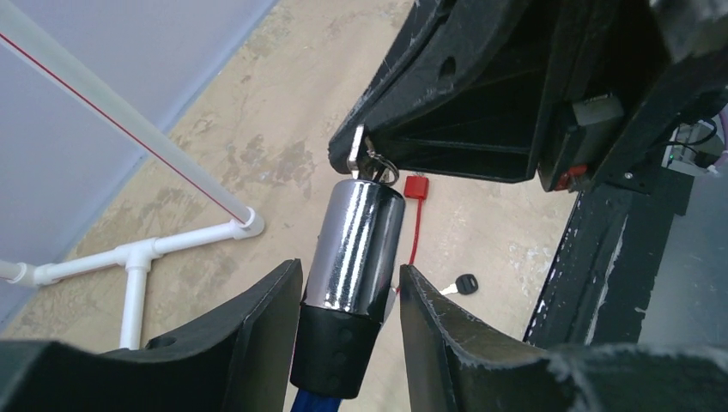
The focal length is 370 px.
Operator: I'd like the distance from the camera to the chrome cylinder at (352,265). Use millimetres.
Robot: 106
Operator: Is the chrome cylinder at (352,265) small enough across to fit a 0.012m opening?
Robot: No
